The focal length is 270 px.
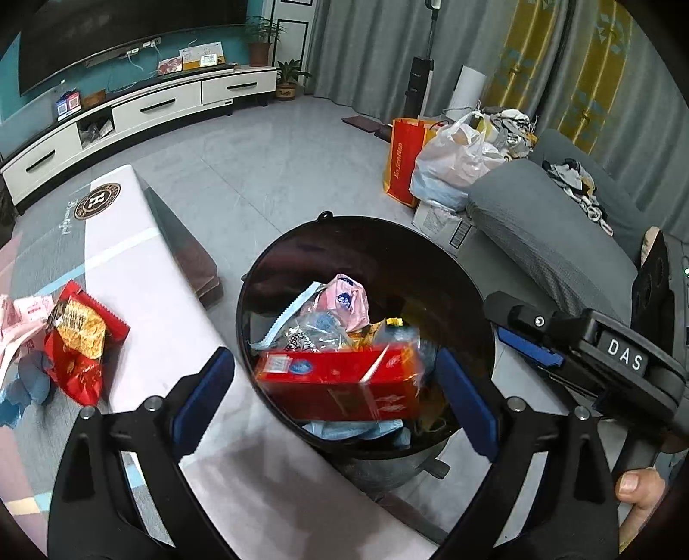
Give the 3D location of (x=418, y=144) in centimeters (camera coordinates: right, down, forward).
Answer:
(32.4, -50.8, 88.4)

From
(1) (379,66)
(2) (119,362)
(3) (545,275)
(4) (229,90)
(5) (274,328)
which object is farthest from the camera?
(1) (379,66)

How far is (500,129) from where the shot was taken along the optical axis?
819mm

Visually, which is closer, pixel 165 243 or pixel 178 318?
pixel 178 318

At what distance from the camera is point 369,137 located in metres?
1.548

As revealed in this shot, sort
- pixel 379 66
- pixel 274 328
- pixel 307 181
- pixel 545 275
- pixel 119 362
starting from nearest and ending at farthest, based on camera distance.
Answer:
pixel 119 362
pixel 274 328
pixel 545 275
pixel 307 181
pixel 379 66

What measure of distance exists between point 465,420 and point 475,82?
5.434 feet

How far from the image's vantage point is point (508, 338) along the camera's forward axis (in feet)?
0.556

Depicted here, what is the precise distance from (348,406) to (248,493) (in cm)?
8.6

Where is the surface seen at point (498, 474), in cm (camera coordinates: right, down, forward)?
(4.0, 4.8, 4.1)

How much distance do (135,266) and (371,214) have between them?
0.890m

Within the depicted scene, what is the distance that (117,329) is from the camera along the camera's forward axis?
0.485ft

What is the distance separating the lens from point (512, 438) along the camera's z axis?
51mm

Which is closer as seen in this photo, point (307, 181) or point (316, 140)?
point (307, 181)

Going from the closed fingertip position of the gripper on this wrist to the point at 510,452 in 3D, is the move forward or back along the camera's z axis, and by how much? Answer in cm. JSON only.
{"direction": "back", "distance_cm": 8.5}

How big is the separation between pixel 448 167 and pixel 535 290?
0.457m

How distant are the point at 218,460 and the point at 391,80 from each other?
7.240 ft

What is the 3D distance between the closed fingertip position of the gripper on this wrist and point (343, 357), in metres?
0.021

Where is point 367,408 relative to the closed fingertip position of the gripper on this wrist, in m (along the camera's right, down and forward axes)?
(0.021, 0.045, 0.015)

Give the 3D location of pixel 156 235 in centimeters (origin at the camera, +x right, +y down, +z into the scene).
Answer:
(-18.2, -4.2, 22.4)

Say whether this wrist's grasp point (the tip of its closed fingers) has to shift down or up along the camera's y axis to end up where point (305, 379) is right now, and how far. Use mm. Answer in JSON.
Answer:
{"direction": "down", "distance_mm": 22}

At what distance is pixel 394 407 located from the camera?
14.2 cm

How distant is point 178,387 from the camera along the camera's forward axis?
7.7 cm

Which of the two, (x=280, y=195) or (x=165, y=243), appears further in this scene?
(x=280, y=195)

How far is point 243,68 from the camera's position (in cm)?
137.2

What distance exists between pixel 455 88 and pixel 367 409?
5.532 feet

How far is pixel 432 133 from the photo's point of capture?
2.809 feet
